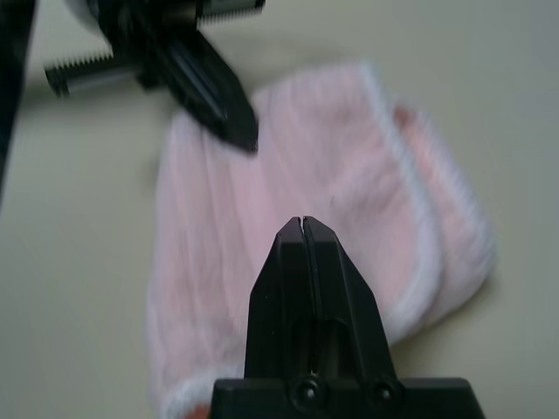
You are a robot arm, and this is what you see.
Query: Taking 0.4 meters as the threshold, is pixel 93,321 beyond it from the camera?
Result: No.
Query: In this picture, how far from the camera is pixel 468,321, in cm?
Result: 15.4 centimeters.
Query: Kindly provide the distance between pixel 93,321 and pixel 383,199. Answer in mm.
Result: 168 millimeters.
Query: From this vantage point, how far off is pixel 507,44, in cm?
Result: 22.2 centimeters.
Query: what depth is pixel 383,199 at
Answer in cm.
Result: 14.8 centimeters.
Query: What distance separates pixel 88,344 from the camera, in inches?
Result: 7.3 inches.
